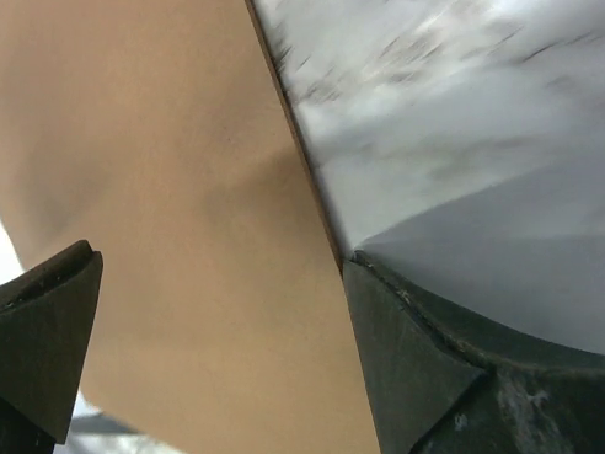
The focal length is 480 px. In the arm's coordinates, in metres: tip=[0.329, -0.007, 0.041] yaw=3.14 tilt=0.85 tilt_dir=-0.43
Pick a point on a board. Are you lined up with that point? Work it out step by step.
Board: at (126, 145)
Going straight down, the gripper lands at: (270, 230)
Offset right in the picture ≈ -0.078 m
Offset up in the picture ≈ 0.008 m
Picture right, in the arm's axes = (cos(yaw), sin(yaw)) = (cos(3.14), sin(3.14)) = (-1.000, 0.002)
Picture up, in the arm's axes = (-sin(yaw), cos(yaw)) = (-0.002, -1.000)
Move = offset right × picture right + offset up × picture up = -0.078 × (-1.000, 0.002) + 0.008 × (-0.002, -1.000) = (0.078, -0.008) m
Target = tip + move = (0.329, -0.007) + (0.078, -0.008) = (0.407, -0.015) m
Length of the move = √(0.078² + (-0.008)²) = 0.078 m
Lined up (within 0.02 m)? 0.078 ≥ 0.02, so no
